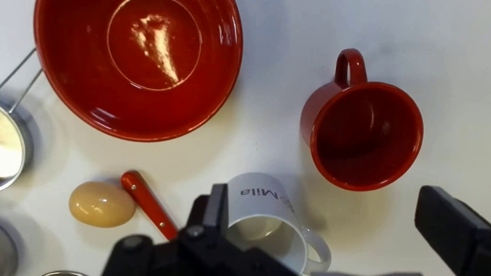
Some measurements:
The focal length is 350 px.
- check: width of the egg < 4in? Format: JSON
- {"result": true}
